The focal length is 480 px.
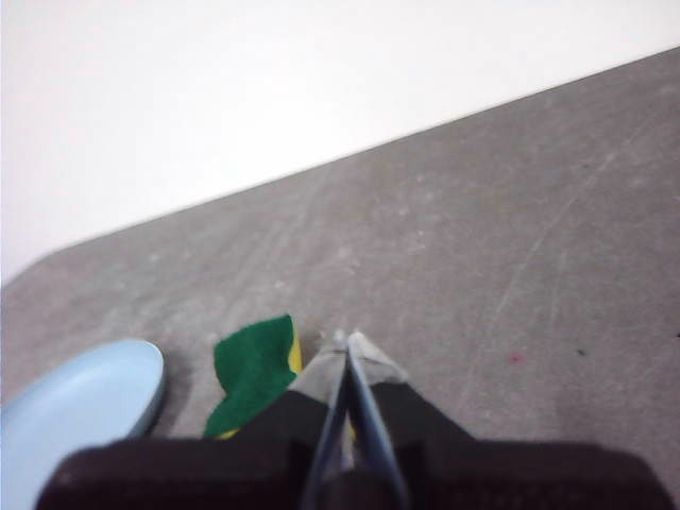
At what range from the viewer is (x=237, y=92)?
2.550 ft

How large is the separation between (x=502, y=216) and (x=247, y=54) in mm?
501

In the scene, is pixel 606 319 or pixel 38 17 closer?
pixel 606 319

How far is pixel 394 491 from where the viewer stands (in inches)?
2.91

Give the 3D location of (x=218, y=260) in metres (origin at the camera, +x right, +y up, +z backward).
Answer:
(-0.170, -0.009, -0.626)

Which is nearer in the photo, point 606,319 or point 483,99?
point 606,319

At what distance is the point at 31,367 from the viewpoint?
1.853 ft

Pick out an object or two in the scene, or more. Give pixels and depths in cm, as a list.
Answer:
- cloth (253, 367): 33.6 cm
- plate (74, 398): 45.4 cm

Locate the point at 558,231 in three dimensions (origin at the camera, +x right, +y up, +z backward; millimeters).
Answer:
(172, 18, -394)

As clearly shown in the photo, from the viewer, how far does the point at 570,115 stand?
58.8 centimetres

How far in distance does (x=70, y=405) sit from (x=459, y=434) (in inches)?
18.46

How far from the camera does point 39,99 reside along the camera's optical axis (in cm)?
83.5

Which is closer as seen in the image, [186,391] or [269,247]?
[186,391]

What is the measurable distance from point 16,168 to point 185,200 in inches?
13.12

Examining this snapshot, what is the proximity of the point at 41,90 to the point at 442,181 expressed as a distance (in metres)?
0.716

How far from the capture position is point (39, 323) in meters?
0.678

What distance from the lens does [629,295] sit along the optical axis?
0.306m

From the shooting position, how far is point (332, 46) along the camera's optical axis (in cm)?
71.6
